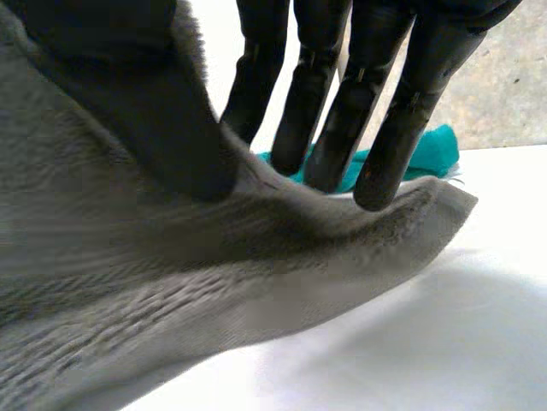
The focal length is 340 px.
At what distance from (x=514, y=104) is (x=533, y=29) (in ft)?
0.34

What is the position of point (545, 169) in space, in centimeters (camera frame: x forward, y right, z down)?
(30.3, 25.0, -3.0)

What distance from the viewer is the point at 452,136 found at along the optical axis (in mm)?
316

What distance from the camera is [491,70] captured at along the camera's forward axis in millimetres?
527

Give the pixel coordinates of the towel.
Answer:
(129, 283)

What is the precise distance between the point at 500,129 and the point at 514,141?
0.03m

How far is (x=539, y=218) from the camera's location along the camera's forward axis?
0.18 meters

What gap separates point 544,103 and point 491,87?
78mm

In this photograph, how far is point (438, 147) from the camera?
31.9cm

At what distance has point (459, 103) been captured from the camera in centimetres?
58.1

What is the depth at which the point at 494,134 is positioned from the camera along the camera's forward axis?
0.55m

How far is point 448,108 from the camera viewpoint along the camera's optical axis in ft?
1.97

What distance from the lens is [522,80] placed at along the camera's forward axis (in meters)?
0.50

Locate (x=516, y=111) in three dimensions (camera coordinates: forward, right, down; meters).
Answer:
(0.513, 0.379, -0.140)
